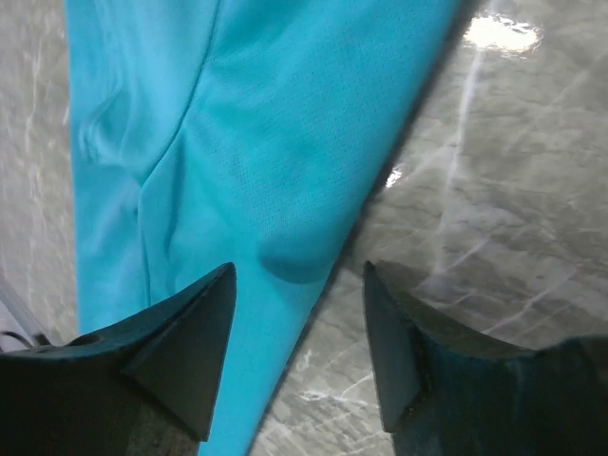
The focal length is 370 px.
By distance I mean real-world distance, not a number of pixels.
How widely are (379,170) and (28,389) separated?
10.6cm

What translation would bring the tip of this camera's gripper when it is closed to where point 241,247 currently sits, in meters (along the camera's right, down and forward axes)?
(-0.026, -0.009, 0.017)

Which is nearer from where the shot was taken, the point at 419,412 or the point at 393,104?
the point at 419,412

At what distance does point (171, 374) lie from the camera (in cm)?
8.3

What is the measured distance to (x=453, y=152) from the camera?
117 millimetres

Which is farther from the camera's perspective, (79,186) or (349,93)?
(79,186)

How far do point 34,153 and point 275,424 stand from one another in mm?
316

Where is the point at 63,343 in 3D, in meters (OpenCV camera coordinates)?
(-0.336, 0.159, 0.500)

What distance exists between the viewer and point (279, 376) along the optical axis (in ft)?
0.661

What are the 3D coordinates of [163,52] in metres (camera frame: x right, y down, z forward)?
(-0.064, -0.075, 0.159)

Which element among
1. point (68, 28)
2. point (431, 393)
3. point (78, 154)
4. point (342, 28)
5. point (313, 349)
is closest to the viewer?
point (431, 393)

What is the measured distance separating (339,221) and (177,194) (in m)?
0.090

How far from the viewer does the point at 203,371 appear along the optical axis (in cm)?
10.6

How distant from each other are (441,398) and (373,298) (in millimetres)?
64

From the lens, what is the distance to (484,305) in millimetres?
126

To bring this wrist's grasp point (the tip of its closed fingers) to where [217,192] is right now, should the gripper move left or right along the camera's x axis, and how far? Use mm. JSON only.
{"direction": "left", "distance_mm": 35}

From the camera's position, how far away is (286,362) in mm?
195

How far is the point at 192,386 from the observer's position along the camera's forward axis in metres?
0.097

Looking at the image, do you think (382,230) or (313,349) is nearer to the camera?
(382,230)

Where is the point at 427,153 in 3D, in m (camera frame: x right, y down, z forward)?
(0.038, -0.024, 0.122)

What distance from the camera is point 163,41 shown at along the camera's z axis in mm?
158

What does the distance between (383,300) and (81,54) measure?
0.227 metres

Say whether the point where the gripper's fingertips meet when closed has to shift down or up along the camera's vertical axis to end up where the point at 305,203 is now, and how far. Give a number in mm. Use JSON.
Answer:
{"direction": "up", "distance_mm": 26}

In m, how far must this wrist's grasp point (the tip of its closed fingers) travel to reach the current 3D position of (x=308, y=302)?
0.022

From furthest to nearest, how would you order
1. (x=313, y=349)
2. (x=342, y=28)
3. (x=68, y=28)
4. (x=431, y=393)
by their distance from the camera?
1. (x=68, y=28)
2. (x=313, y=349)
3. (x=342, y=28)
4. (x=431, y=393)

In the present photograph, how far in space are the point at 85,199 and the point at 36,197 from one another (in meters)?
0.147

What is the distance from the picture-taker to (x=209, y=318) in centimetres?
11.2
